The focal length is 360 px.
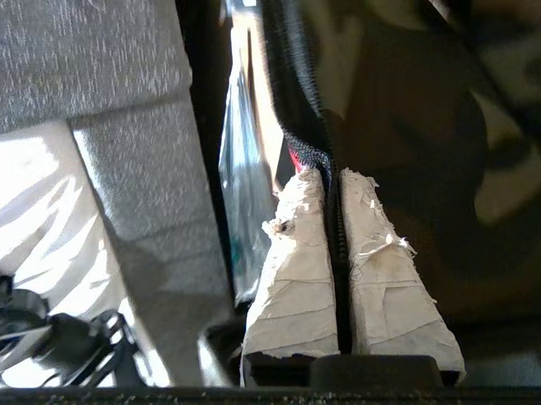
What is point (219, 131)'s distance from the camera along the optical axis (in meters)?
0.787

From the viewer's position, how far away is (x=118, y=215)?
0.735 metres

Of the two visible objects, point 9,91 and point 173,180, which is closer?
point 9,91

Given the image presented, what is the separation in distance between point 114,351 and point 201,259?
0.270m

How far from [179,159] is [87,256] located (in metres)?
0.258

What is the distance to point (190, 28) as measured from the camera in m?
0.684

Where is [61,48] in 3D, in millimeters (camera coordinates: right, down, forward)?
(-317, -235, 577)

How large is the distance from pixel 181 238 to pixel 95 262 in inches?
6.72

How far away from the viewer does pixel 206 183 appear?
2.612 ft

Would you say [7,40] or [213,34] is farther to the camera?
[213,34]

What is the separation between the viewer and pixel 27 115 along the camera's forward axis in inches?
23.33

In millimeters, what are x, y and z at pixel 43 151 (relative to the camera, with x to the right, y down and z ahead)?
(-384, -88, 647)

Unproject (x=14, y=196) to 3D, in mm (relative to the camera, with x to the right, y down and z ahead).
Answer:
(-432, -10, 650)

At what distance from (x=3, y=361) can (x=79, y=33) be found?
50.9 centimetres

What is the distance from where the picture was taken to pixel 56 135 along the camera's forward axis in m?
0.648

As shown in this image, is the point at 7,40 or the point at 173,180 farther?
the point at 173,180

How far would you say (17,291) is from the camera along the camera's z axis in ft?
1.985

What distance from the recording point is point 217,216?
0.841 metres

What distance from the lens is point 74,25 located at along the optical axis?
57.5 cm

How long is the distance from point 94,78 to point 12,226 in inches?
11.74

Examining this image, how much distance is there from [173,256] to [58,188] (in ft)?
0.850
